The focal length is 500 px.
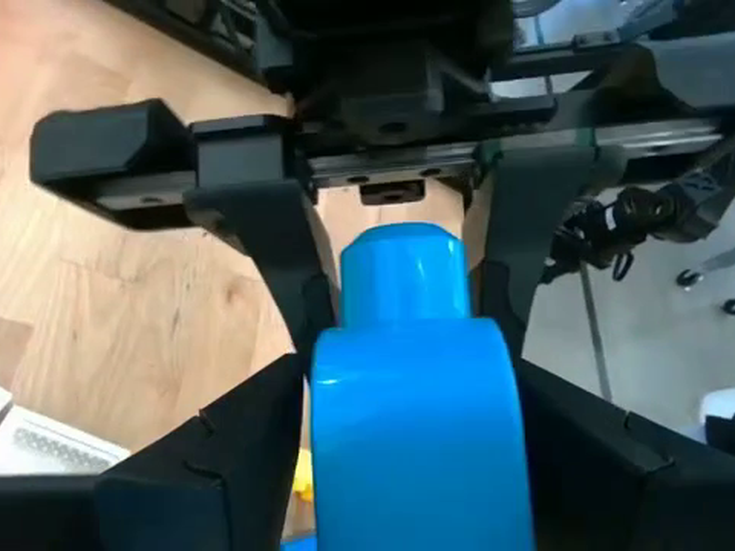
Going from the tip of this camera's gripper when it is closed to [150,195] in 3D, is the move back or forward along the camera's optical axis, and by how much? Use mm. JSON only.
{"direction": "forward", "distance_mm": 25}

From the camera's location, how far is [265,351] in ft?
1.211

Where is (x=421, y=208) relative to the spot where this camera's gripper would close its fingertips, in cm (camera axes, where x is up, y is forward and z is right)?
(9.3, 44.0, 5.3)

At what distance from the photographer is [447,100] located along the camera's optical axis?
0.125 m

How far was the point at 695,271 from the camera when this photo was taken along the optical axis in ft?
10.099

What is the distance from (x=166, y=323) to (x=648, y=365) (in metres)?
2.687

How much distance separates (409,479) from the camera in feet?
0.249

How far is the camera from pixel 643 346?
8.351 feet

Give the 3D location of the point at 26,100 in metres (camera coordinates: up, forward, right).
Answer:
(0.122, 0.332, -0.237)

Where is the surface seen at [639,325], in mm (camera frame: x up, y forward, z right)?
(-258, 2614, 1402)

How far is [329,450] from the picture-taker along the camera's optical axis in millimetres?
77

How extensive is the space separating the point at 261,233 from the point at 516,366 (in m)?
0.068

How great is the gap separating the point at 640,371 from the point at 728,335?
4.208ft

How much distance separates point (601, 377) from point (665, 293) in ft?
3.579

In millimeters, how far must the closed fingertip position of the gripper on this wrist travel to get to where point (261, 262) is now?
44

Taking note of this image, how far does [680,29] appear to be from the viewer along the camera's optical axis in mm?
413

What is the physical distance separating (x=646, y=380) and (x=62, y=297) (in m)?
2.672

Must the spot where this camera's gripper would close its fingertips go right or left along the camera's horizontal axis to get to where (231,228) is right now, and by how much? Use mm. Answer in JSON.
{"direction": "left", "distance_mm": 39}

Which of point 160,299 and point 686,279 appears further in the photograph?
point 686,279

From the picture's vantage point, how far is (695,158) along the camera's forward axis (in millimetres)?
138

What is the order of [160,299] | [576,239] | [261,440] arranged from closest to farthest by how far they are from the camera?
[261,440]
[160,299]
[576,239]

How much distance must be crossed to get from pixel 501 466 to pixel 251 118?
96 mm

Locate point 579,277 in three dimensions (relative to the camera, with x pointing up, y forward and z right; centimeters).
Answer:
(-1.1, 243.9, 102.1)

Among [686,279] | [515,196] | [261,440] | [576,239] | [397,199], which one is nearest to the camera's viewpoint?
[261,440]

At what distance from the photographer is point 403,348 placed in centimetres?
8.4

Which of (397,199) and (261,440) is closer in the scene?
(261,440)

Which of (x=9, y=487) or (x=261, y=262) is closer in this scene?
(x=9, y=487)
